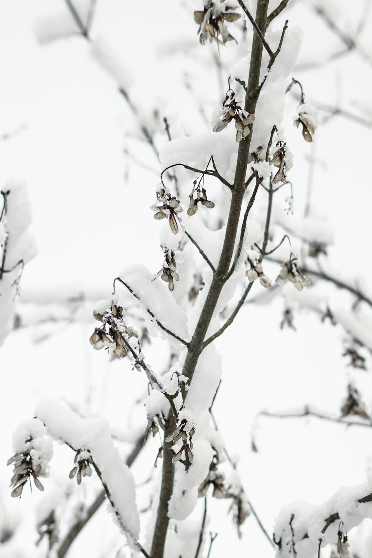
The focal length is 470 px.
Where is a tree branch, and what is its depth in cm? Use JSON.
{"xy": [244, 226], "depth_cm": 50.1}
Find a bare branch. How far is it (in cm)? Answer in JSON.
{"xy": [151, 313], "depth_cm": 54.1}
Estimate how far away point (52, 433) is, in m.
0.602
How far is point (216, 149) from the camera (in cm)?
52.9
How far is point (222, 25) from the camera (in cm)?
42.2
